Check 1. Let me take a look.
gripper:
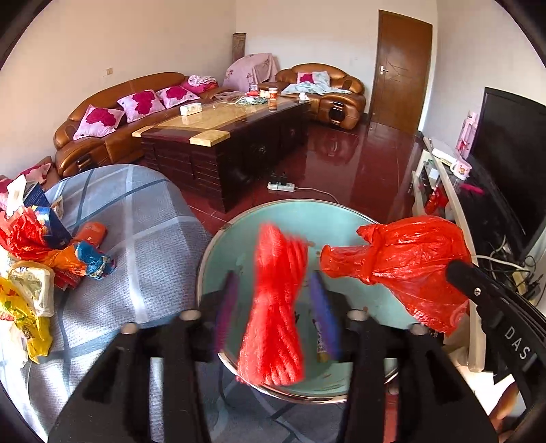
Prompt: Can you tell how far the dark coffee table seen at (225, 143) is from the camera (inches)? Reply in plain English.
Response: Around 37.1 inches.

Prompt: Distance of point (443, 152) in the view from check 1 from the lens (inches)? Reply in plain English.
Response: I'd say 33.0 inches.

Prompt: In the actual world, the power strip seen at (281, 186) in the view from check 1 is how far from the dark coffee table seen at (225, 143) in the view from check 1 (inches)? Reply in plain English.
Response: Around 18.9 inches, point to point.

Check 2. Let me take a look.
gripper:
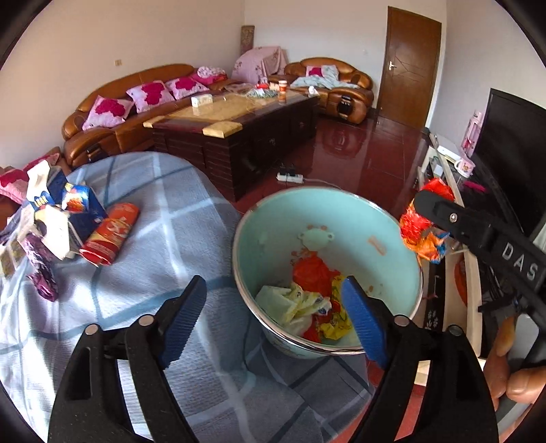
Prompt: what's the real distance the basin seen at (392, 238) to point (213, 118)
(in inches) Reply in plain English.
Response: The distance is about 43.8 inches.

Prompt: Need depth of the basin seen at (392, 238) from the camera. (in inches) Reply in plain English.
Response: I'd say 10.0 inches.

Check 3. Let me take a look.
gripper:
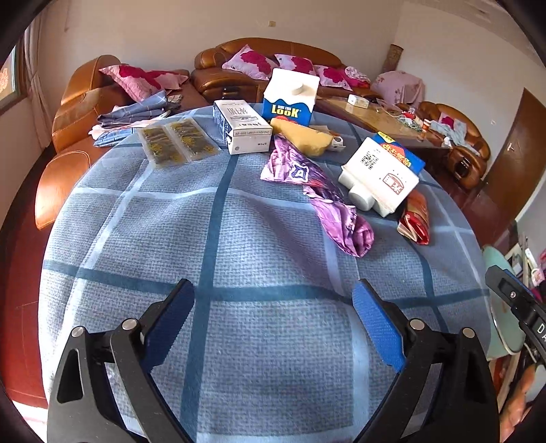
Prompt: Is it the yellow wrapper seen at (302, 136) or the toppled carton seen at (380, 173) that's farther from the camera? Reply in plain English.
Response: That would be the yellow wrapper.

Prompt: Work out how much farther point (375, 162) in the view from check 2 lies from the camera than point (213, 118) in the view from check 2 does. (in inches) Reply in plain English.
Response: Around 24.1 inches deeper.

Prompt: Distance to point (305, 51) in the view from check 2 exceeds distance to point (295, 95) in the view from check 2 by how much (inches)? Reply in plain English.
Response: Approximately 46.7 inches.

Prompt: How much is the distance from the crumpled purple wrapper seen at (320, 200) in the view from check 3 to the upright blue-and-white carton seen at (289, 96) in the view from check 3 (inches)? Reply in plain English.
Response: Around 6.8 inches.

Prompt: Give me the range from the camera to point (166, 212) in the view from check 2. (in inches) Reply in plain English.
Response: Approximately 9.2 inches.

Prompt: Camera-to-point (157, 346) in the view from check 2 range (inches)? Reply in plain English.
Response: It's 2.3 inches away.

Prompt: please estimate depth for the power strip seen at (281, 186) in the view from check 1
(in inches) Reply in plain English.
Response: Roughly 51.5 inches from the viewpoint.

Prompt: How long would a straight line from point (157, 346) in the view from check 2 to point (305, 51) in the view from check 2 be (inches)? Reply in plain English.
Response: They're about 160.2 inches apart.

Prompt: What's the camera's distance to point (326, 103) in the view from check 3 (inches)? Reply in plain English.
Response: Looks like 45.7 inches.

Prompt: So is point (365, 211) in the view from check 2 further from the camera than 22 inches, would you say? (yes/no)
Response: No

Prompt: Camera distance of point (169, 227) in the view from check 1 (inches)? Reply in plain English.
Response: Estimated at 7.8 inches.

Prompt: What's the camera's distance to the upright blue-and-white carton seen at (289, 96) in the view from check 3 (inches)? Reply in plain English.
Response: The depth is 10.0 inches.

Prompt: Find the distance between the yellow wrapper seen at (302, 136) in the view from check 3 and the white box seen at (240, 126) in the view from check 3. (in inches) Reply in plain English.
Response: It comes to 3.3 inches.

